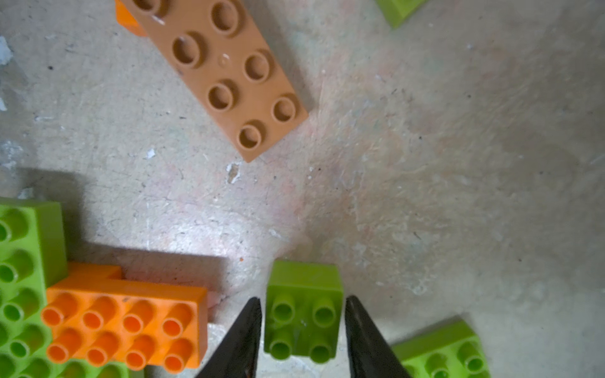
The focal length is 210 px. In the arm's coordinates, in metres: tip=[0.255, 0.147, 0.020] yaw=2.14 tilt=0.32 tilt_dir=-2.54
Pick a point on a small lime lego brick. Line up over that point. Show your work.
Small lime lego brick: at (302, 327)
Spot straight below the gripper: (302, 309)
Gap right in the picture ≈ 0.000 m
Gap up in the picture ≈ -0.001 m
Picture right, in the arm's axes = (cos(yaw), sin(yaw)) = (cos(2.14), sin(2.14)) = (-0.539, 0.842)
Picture up, in the arm's axes = (-sin(yaw), cos(yaw)) = (-0.842, -0.539)
Move = gap right × picture right + gap up × picture up = 0.000 × (-0.539, 0.842) + (-0.001) × (-0.842, -0.539) = (0.001, 0.001) m
New position = tip + move = (0.255, 0.147) + (0.001, 0.001) = (0.256, 0.148) m
Distance to move = √(0.001² + 0.001²) = 0.001 m
Lined up already (within 0.02 m)? 0.001 < 0.02, so yes
